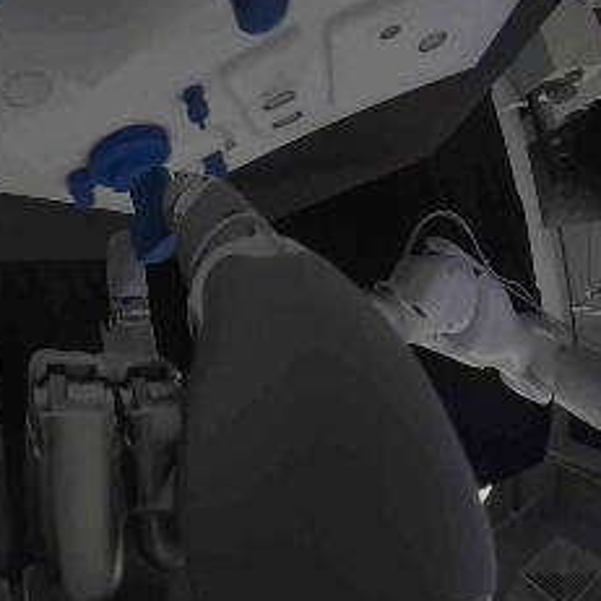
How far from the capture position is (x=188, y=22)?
0.140m

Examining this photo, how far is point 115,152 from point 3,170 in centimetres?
7.4

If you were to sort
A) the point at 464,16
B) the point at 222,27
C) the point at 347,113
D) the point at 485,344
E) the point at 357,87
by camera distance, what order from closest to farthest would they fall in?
the point at 222,27 < the point at 464,16 < the point at 357,87 < the point at 347,113 < the point at 485,344

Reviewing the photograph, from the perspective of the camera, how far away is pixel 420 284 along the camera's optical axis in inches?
15.97

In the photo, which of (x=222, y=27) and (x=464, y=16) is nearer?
(x=222, y=27)

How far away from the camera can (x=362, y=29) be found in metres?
0.192

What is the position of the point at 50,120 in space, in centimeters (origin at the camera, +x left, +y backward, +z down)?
(13.0, -14.6, -8.2)

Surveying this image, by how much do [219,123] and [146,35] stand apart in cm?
13.6

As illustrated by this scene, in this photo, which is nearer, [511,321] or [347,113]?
[347,113]

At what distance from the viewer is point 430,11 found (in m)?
0.192

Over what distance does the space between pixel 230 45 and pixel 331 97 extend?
129mm

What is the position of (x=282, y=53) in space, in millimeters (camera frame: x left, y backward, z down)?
(5, -186, -114)

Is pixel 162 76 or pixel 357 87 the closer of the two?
pixel 162 76

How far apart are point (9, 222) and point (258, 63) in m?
0.226

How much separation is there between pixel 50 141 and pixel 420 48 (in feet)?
0.848

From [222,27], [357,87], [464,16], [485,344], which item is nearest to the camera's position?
[222,27]

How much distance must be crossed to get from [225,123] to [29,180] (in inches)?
5.91

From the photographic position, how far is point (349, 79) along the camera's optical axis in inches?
9.97

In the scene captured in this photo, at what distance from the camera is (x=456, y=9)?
0.645 ft

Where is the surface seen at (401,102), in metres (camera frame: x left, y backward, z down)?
(-0.117, -0.361, -0.169)

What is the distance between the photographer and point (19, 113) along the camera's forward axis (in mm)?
126

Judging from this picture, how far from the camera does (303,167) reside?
0.471 metres

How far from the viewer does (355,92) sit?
0.283 metres
